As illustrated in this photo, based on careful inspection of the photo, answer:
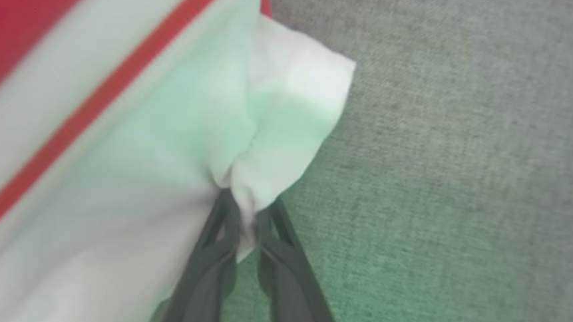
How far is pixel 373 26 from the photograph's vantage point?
10.6 cm

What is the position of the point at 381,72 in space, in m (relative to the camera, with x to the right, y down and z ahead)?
(0.030, -0.028, 0.107)

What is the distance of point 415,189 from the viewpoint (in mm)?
112

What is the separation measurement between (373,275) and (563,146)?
7.5 cm

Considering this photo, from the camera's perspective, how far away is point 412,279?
0.113 m

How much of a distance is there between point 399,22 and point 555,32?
0.175 feet

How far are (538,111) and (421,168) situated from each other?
0.043m

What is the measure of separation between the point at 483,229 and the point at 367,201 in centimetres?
4.0

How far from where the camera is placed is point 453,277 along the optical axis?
11.5 cm

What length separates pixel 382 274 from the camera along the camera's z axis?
0.366ft

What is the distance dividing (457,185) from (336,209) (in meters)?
0.041

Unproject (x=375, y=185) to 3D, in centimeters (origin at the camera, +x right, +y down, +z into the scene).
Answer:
(2.8, 0.7, 11.0)

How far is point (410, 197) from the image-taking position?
0.367 ft

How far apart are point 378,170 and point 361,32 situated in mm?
44

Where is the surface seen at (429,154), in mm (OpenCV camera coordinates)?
(45, -3, 112)

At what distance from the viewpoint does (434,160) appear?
11.3 centimetres

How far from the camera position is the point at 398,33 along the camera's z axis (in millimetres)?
107

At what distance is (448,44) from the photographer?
4.36 inches
